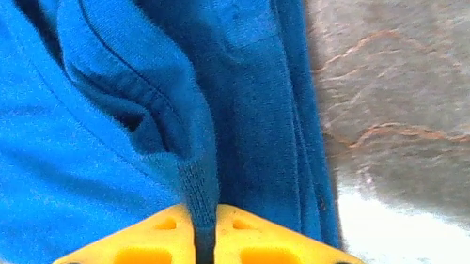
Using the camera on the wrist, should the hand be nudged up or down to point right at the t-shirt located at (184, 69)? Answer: up
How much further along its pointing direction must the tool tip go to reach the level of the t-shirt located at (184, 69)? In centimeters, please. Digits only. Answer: 3.5
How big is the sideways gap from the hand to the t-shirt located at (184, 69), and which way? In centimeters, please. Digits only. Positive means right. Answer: -0.7
